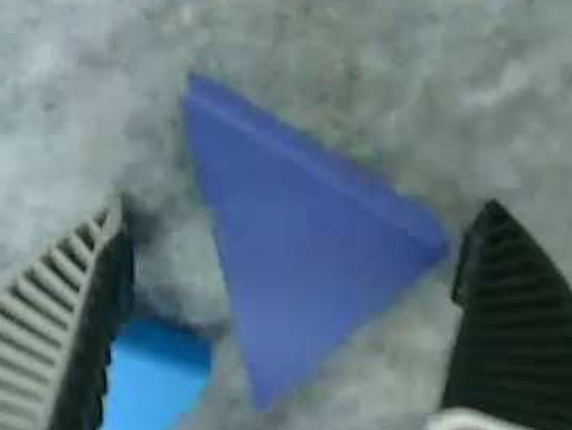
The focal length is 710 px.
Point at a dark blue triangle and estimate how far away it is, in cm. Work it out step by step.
Position in the image: (308, 269)
Edges: (215, 244), (404, 196)
Size in the image = sqrt((404 - 215)^2 + (244 - 196)^2) = 195 px
Real size: about 2.9 cm
Distance from the camera = focal length * real size / size in the image = 710 * 2.9 / 195 = 10.6 cm
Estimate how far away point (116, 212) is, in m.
0.105
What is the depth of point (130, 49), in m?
0.094
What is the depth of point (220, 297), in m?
0.115
